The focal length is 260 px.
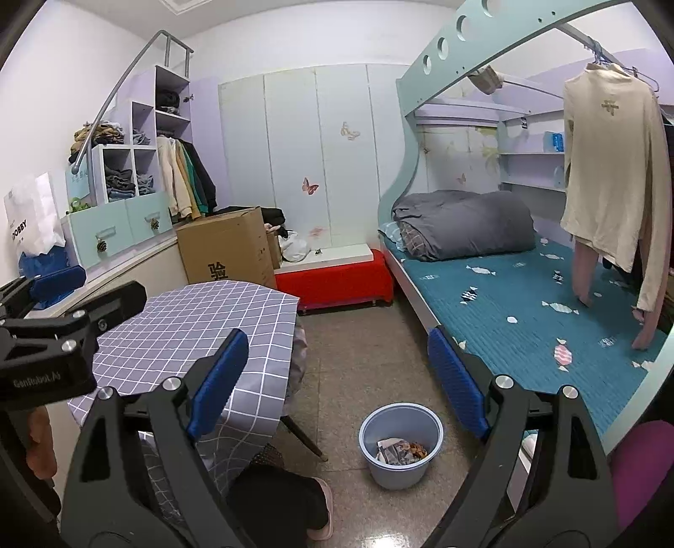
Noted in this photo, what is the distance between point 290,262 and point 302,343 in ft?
4.301

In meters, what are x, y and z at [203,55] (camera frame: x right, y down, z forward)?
(-1.146, -1.729, 1.456)

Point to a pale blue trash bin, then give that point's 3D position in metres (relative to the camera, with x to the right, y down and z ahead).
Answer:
[400, 443], at (0.208, 0.614, 0.691)

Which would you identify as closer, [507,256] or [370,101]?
[507,256]

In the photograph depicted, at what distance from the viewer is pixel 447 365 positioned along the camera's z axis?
9.3cm

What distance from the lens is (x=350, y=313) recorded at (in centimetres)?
180.6

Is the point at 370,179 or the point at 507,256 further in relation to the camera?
the point at 370,179

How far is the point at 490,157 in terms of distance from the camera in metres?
1.822

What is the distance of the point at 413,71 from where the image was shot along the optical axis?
1275 millimetres

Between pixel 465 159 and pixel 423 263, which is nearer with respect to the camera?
pixel 423 263

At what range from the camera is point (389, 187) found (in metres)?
1.899

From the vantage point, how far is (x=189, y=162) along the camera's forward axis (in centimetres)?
140.8

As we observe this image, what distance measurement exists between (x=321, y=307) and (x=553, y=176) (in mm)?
1894

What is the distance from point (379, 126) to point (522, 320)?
1632mm

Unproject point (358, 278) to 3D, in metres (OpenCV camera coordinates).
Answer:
(0.133, 0.126, 1.743)

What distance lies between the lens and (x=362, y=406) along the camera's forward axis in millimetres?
1017

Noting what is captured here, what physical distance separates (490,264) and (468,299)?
425 millimetres

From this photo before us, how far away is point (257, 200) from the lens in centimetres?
189.9
